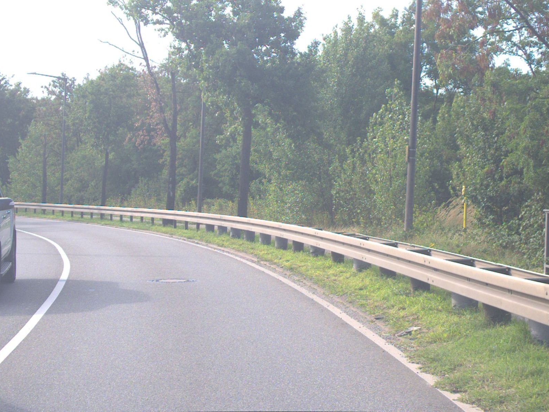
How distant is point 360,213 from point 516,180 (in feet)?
63.1

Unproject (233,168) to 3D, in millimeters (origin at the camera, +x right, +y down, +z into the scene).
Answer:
(-2524, -2281, 72400)

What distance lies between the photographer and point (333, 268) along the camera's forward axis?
1941 centimetres

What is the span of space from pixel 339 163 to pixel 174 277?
25.5 meters

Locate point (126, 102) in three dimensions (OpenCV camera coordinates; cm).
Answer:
(-726, -505, 5773)

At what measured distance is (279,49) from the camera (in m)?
35.6

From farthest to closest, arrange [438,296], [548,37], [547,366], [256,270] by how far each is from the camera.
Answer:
[256,270]
[548,37]
[438,296]
[547,366]

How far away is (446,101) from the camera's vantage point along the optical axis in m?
61.3

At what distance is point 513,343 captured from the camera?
9832mm

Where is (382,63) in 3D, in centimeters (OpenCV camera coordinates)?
(416, -548, 4553)

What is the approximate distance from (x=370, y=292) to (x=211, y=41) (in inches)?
749

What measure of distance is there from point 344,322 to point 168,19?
70.8ft

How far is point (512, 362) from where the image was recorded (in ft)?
30.1

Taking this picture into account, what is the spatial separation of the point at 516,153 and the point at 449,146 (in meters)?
24.9

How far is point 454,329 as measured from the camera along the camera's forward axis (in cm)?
1105

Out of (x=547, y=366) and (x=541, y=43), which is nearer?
(x=547, y=366)

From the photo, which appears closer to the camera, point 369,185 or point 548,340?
point 548,340

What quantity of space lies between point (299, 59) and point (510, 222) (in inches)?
472

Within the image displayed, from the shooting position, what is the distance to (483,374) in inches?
346

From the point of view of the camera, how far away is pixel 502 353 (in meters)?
9.54

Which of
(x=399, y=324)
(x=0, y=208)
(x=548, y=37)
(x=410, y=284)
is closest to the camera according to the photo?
(x=399, y=324)

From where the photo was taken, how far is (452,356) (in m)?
9.81

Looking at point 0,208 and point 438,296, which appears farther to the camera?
point 0,208
